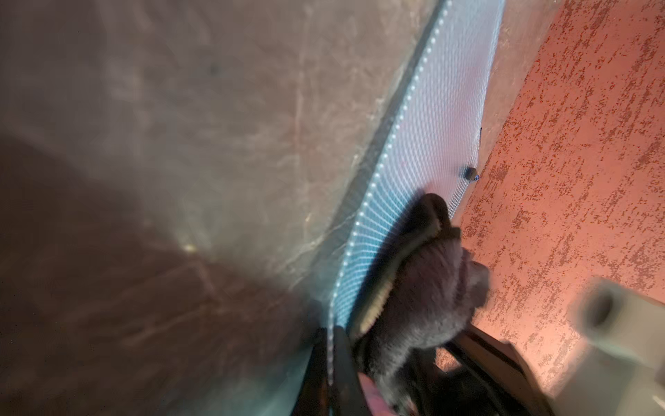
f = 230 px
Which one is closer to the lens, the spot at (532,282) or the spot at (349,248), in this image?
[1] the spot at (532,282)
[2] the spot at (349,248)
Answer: 2
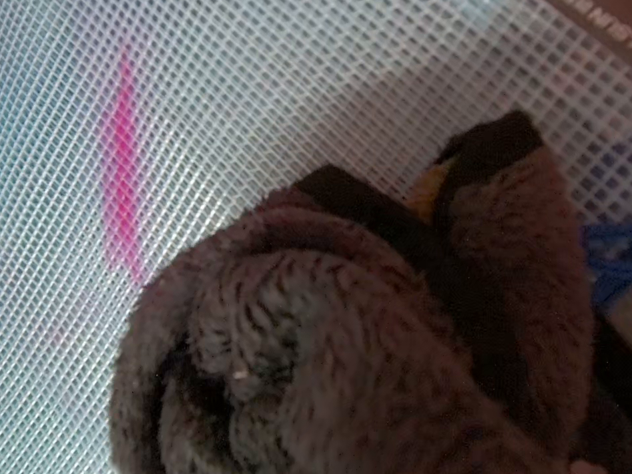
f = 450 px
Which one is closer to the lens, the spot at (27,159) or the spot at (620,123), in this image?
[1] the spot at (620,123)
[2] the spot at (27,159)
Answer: 1
